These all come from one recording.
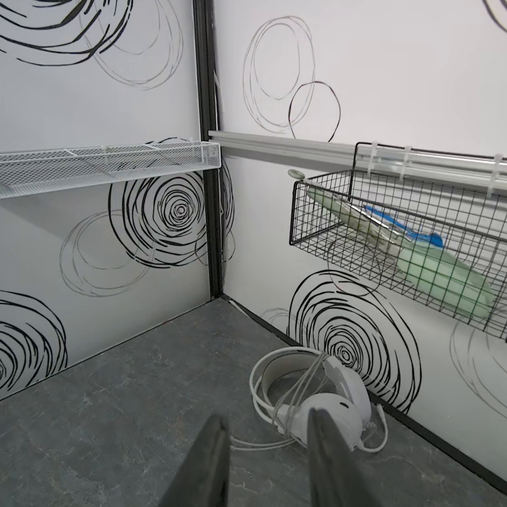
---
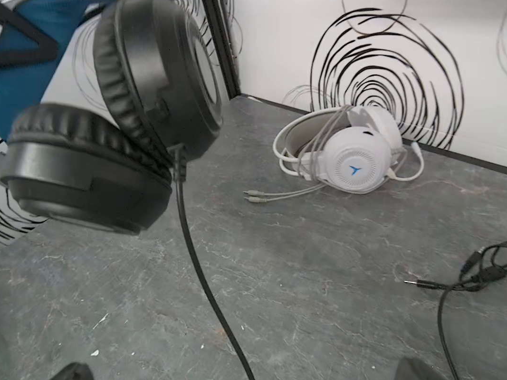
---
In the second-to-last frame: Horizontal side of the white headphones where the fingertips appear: left
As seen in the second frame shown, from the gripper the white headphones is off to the right.
